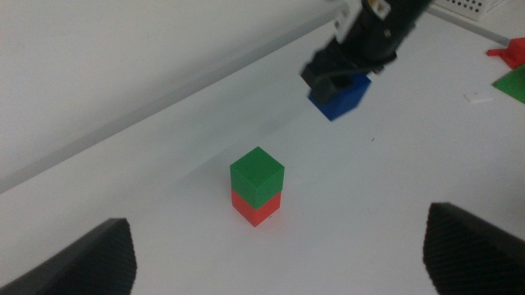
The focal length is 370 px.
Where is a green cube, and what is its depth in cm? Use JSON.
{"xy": [258, 173], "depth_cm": 44.8}
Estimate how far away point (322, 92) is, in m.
0.397
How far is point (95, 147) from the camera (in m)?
0.606
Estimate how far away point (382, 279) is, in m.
0.466
